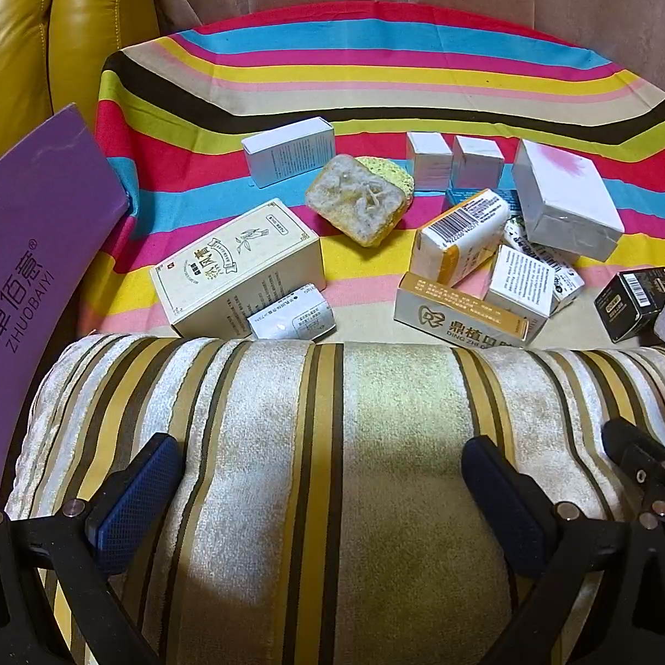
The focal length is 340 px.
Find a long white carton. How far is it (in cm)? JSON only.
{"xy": [258, 257], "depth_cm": 17.6}
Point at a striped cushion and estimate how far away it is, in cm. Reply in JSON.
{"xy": [321, 534], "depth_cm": 8.2}
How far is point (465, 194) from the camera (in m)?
0.229
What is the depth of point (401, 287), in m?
0.181
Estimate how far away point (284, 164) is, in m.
0.278
